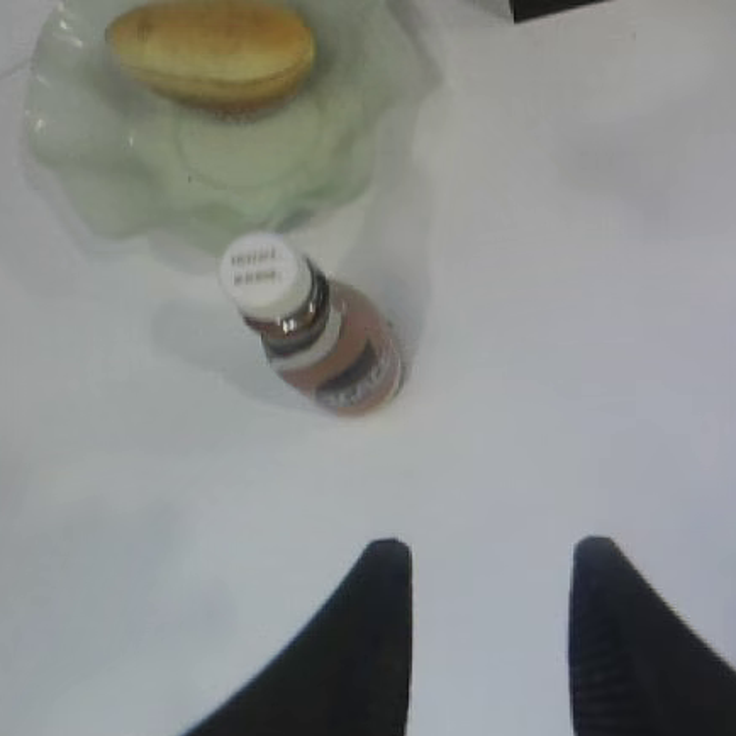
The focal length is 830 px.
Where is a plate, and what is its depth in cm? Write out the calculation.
Position in the image: (143, 161)
Edge pixels: (26, 125), (377, 125)
Size in pixels = 377 - 26 = 351 px
Physical size ≈ 19.1 cm
Distance from the camera = focal length * physical size / size in pixels = 830 * 19.1 / 351 = 45.2 cm
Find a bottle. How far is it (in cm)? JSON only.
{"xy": [328, 340], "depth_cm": 35.7}
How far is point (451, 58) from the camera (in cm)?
51.3
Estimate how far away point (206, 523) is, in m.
0.458
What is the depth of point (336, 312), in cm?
35.5
